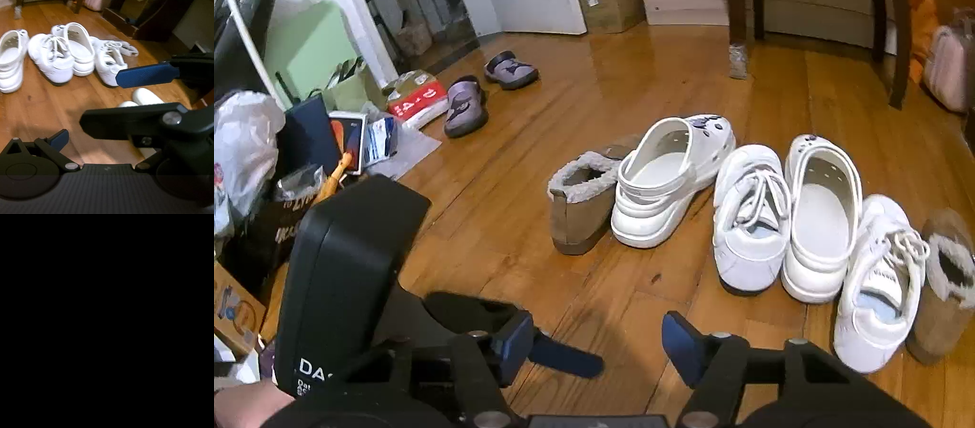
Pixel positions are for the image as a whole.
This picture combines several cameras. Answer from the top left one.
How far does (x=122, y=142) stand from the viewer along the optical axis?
31.2 centimetres

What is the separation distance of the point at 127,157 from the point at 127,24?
705 mm

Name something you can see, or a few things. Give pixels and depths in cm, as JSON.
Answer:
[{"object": "pale slippers", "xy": [145, 99], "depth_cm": 38.3}]

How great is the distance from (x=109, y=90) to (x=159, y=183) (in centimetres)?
35.4

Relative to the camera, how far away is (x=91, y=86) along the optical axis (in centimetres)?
36.9

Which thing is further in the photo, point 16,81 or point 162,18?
point 162,18

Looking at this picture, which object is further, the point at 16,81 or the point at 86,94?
the point at 86,94

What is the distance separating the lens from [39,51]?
288 millimetres

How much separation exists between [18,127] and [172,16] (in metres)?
1.084

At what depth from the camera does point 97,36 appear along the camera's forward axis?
0.537 m

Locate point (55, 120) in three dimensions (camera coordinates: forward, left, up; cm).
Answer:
(27.9, 12.6, -3.3)

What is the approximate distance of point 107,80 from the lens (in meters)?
0.362

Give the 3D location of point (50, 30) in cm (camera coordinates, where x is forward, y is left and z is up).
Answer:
(45.0, 27.1, 36.0)

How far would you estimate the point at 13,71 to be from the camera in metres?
0.218

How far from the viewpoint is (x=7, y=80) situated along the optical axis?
8.39 inches

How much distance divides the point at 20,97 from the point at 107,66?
0.862ft

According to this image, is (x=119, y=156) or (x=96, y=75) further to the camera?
(x=96, y=75)

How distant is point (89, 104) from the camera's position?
337 mm
